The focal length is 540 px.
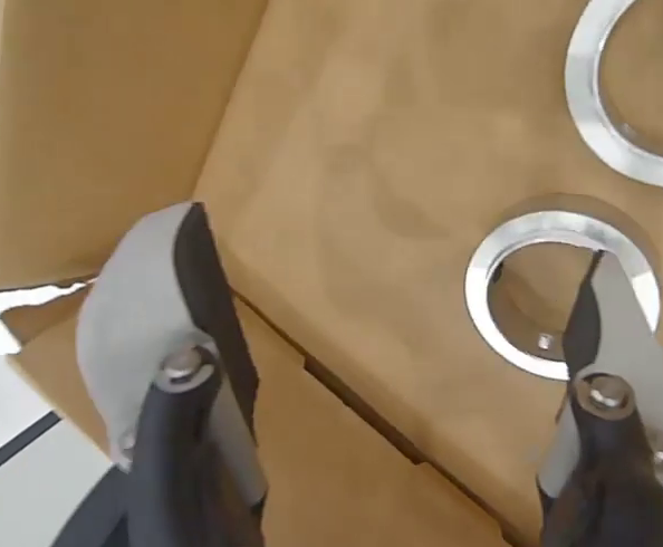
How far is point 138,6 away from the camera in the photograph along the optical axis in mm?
132

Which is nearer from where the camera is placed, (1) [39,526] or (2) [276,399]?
(2) [276,399]

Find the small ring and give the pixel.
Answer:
(531,228)

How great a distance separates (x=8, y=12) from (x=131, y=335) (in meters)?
0.078

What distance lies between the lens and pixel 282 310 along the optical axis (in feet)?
0.671

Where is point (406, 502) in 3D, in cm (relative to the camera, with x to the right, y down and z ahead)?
(2.6, 8.1, 18.7)

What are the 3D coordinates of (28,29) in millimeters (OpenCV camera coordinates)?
(-68, -55, 123)

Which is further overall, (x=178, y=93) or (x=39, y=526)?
(x=39, y=526)

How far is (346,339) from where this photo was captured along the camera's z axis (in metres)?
0.194

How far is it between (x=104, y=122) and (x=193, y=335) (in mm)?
89

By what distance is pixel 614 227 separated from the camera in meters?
0.123

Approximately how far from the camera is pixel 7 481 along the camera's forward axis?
20.43 inches

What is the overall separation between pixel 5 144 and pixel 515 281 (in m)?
0.142

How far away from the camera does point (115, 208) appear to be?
185mm

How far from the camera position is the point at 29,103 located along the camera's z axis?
5.43 inches

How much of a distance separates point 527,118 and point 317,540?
0.143m

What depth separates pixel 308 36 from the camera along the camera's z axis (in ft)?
0.494

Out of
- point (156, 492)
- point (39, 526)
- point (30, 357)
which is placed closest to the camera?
point (156, 492)
